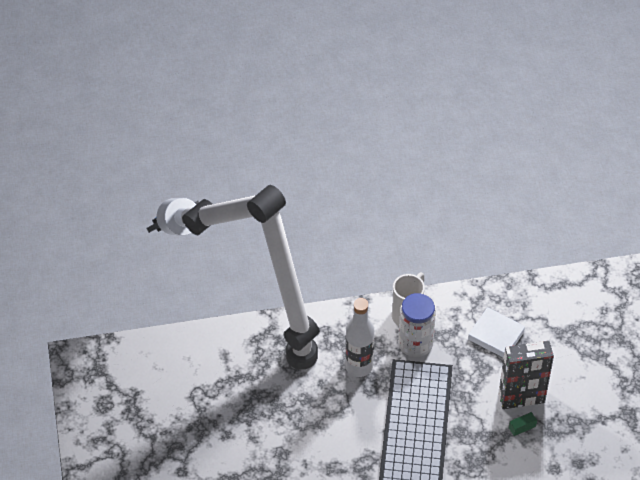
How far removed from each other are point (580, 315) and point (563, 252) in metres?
1.080

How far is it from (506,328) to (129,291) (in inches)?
54.79

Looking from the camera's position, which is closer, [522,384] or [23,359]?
[522,384]

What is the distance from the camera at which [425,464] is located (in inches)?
143.50

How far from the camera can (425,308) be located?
3726mm

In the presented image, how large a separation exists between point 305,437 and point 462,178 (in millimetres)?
1593

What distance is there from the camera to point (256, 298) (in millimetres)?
4861

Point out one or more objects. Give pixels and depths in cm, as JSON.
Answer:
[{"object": "box", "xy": [496, 332], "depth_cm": 383.6}, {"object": "jar", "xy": [417, 325], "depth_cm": 372.2}]

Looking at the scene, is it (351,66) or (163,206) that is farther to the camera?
(351,66)

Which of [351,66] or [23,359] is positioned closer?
[23,359]

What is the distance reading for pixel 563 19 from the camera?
18.032ft

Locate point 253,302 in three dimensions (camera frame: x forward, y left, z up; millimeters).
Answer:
(4853, 182, -172)

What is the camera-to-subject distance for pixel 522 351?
11.854 ft

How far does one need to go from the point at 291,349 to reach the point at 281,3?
2000 mm

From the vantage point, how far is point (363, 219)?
5.026 meters

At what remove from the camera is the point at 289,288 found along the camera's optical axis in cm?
363.0

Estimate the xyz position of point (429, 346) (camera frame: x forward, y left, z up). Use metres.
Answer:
(3.806, -0.236, -0.229)

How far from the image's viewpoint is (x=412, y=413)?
12.200 feet
